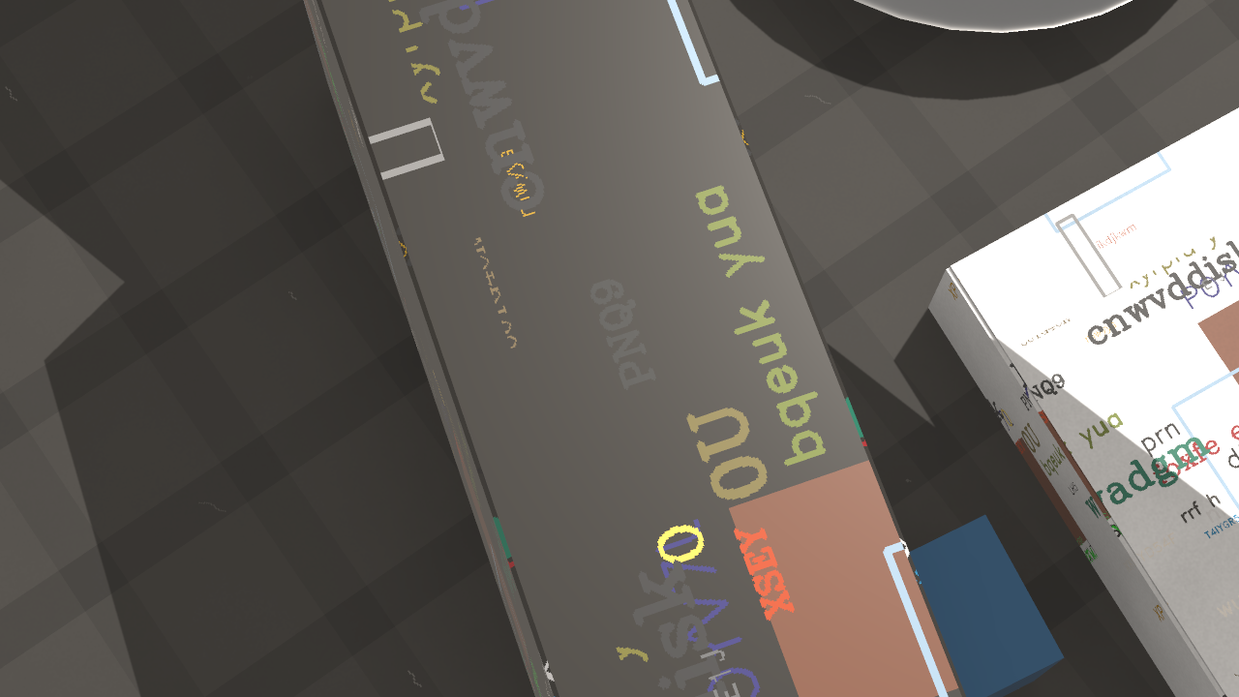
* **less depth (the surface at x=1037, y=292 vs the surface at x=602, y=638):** surface at x=602, y=638
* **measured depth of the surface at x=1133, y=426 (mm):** 497
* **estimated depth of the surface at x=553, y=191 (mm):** 379
